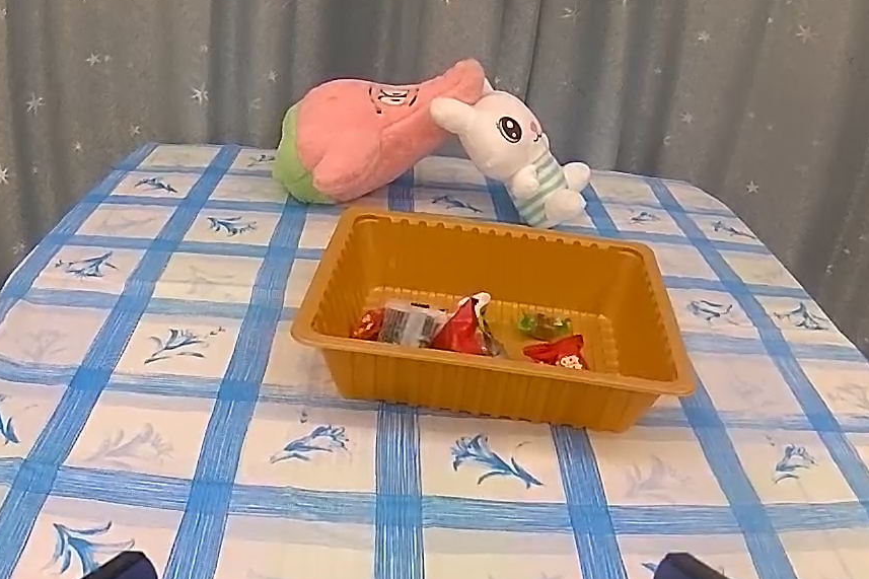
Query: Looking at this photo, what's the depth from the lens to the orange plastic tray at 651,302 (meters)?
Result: I'd say 0.573 m.
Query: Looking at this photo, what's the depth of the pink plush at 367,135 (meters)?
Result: I'd say 0.757 m.
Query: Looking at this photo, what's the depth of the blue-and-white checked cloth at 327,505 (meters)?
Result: I'd say 0.453 m.
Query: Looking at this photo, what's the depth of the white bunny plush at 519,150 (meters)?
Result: I'd say 0.754 m.
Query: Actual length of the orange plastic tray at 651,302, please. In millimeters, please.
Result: 274 mm, roughly.
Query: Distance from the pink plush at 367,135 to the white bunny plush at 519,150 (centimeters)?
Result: Around 15.8 cm, point to point.
